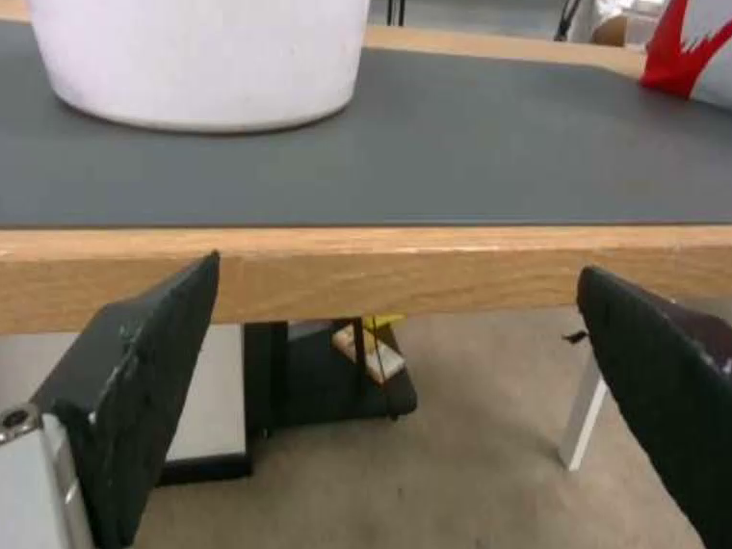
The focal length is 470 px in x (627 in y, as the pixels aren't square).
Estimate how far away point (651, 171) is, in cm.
29.5
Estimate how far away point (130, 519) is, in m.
0.087
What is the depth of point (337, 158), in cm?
26.5
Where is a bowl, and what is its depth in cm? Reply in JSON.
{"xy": [198, 24], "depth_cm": 23.5}
